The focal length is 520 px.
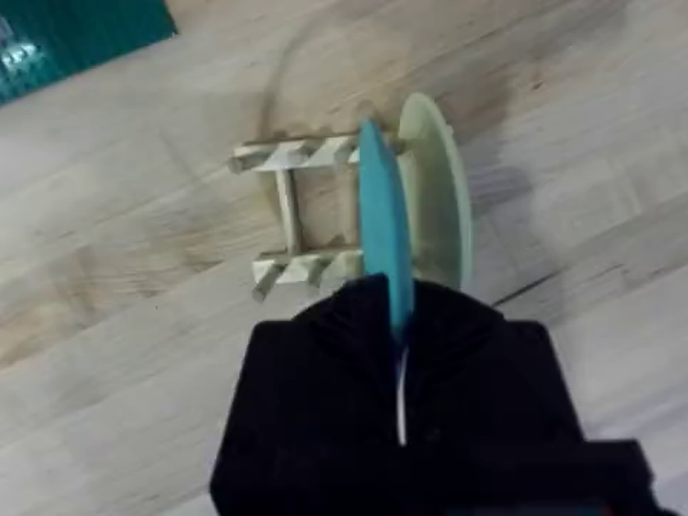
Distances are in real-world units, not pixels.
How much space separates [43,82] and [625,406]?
41.8 centimetres

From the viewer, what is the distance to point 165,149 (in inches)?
12.67

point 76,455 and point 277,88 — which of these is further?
point 76,455

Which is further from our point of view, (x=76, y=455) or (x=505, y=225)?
(x=76, y=455)

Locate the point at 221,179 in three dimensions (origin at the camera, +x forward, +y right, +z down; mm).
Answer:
(324, -73, -47)

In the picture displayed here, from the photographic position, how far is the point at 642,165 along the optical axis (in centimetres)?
31.2

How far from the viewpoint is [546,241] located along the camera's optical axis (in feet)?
1.064

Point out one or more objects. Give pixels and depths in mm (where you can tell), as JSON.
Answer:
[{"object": "pale green plate", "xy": [435, 208], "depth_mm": 236}, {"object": "teal plate", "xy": [377, 228]}, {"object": "dish rack", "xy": [288, 215], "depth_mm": 320}]

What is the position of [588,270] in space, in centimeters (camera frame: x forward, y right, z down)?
(32.7, 15.8, 0.8)

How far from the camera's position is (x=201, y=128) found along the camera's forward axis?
0.318m

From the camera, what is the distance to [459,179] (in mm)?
205

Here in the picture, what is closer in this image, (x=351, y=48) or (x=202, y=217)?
(x=351, y=48)

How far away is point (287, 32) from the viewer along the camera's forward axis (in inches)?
12.02

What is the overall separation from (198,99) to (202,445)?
0.731 feet

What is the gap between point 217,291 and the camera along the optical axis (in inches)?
13.34

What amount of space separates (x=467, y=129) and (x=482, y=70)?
0.035 meters

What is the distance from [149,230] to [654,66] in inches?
12.70

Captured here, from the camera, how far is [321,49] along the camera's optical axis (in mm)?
306
